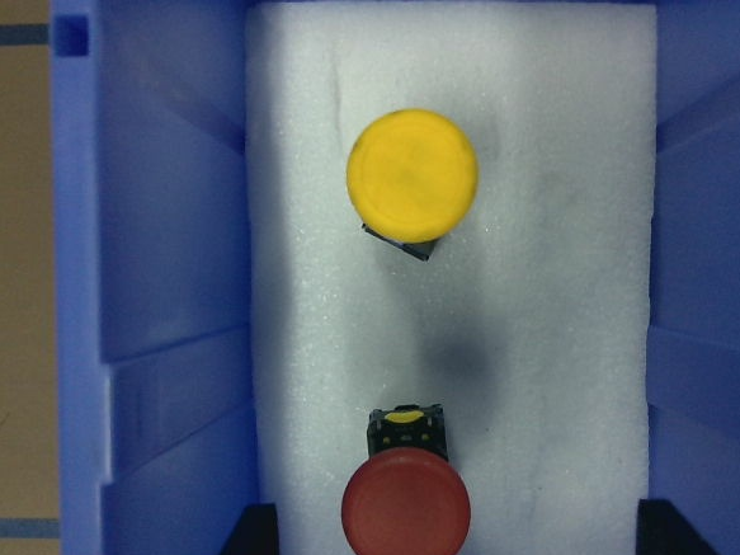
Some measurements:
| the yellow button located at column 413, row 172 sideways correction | 1 cm to the left |
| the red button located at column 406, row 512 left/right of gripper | Left |
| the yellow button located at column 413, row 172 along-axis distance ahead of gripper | 2 cm |
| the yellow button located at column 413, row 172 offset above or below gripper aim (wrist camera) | 9 cm up |
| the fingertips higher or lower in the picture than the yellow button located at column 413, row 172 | Lower |
